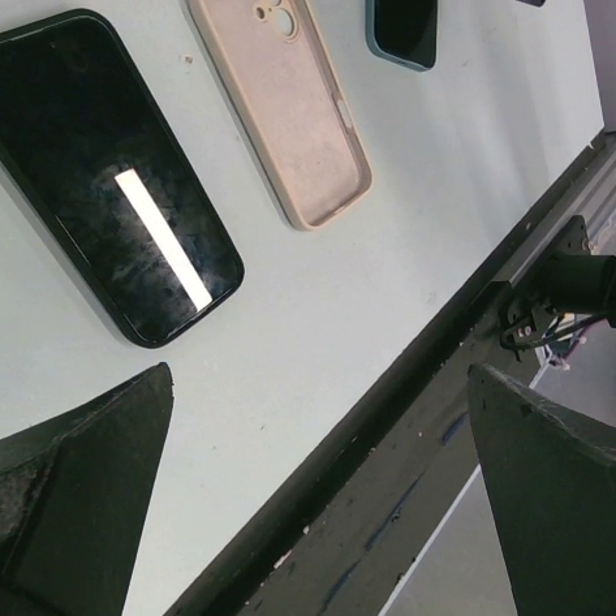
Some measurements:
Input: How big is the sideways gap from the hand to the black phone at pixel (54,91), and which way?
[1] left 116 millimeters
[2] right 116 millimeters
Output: 1
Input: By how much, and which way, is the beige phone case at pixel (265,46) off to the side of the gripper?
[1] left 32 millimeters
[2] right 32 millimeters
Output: 1
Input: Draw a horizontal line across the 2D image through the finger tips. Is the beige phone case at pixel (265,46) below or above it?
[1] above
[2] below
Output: 1
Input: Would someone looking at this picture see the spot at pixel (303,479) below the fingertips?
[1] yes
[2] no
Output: 1
